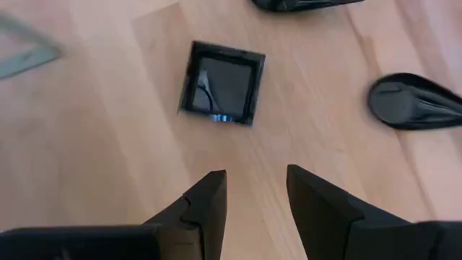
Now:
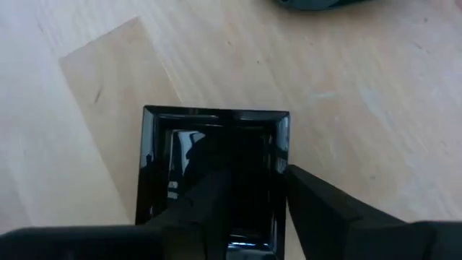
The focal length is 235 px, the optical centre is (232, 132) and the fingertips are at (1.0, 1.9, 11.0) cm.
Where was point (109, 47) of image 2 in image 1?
[162, 19]
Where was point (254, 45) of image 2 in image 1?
[243, 27]
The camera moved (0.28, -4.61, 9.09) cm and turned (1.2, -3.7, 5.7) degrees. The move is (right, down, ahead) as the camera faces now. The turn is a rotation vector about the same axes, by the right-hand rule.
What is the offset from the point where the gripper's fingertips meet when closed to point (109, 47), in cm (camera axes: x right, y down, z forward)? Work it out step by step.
In image 1: (162, 19)
Lens distortion: small
With the camera's turn undone = (162, 19) rotated by (-1.2, 3.7, -5.7) degrees = (169, 34)
Shift in x = 169 - 109 = 60 px
Pixels from centre = 169 - 232 = -63 px
Depth = (focal length · move right - pixels from centre · move ahead) / shift = (235 · 0.28 - (-63) · 9.09) / 60 = (65.8 - (-572.67)) / 60 = 638.47 / 60 = 10.6 cm
Right of the camera = (x - centre x) · depth / focal length = (109 - 232) · 10.6 / 235 = -5.5 cm
Down from the camera = (y - centre y) · depth / focal length = (47 - 132) · 10.6 / 235 = -3.8 cm
From the fingertips = (right, down, depth) - fingertips = (-5.5, -3.8, 10.6) - (1.0, 1.9, 11.0) = (-6.5, -5.7, -0.4) cm
If I closed now, would that point be between the fingertips? no
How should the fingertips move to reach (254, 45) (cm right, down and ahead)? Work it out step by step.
In image 1: (243, 27)
Lens distortion: small
With the camera's turn undone = (243, 27) rotated by (-1.2, 3.7, -5.7) degrees = (248, 31)
Shift in y = 31 - 45 = -14 px
Pixels from centre = 31 - 132 = -101 px
Depth = (focal length · move down - pixels from centre · move ahead) / shift = (235 · (-4.61) - (-101) · 9.09) / (-14) = (-1083.35 - (-918.09)) / (-14) = -165.26 / (-14) = 11.8 cm
Right of the camera = (x - centre x) · depth / focal length = (254 - 232) · 11.8 / 235 = 1.1 cm
Down from the camera = (y - centre y) · depth / focal length = (45 - 132) · 11.8 / 235 = -4.4 cm
From the fingertips = (right, down, depth) - fingertips = (1.1, -4.4, 11.8) - (1.0, 1.9, 11.0) = (0.1, -6.3, 0.8) cm
If I closed now, would that point be between the fingertips? no
